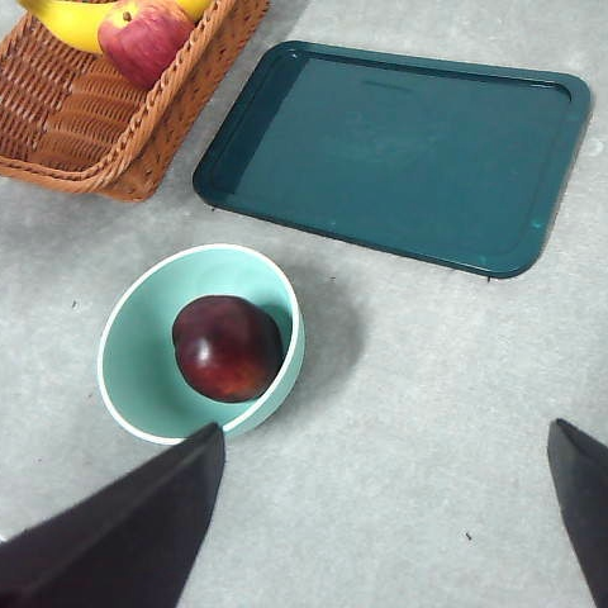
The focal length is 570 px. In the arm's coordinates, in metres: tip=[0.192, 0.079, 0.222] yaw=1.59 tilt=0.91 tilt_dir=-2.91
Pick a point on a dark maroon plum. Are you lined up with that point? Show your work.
Dark maroon plum: at (228, 347)
Where the gripper would land if lowered vertically: (489, 546)
Error right in the image ≈ -0.127 m
Error up in the image ≈ 0.096 m
Image right, in the arm's axes = (cos(yaw), sin(yaw)) = (cos(1.59), sin(1.59)) = (-0.019, 1.000)
Image up, in the arm's axes = (-sin(yaw), cos(yaw)) = (-1.000, -0.019)
Move = error right × image right + error up × image up = -0.127 × (-0.019, 1.000) + 0.096 × (-1.000, -0.019) = (-0.094, -0.129) m
Target = tip + move = (0.192, 0.079) + (-0.094, -0.129) = (0.098, -0.050) m
Distance to move = √((-0.094)² + (-0.129)²) = 0.160 m
Lined up (within 0.02 m)? 0.160 ≥ 0.02, so no
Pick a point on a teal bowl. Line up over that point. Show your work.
Teal bowl: at (146, 395)
Where the gripper would land if lowered vertically: (489, 546)
Error right in the image ≈ -0.193 m
Error up in the image ≈ 0.084 m
Image right, in the arm's axes = (cos(yaw), sin(yaw)) = (cos(1.59), sin(1.59)) = (-0.019, 1.000)
Image up, in the arm's axes = (-sin(yaw), cos(yaw)) = (-1.000, -0.019)
Move = error right × image right + error up × image up = -0.193 × (-0.019, 1.000) + 0.084 × (-1.000, -0.019) = (-0.080, -0.195) m
Target = tip + move = (0.192, 0.079) + (-0.080, -0.195) = (0.112, -0.116) m
Distance to move = √((-0.080)² + (-0.195)²) = 0.211 m
Lined up before moving (within 0.02 m)? 0.211 ≥ 0.02, so no
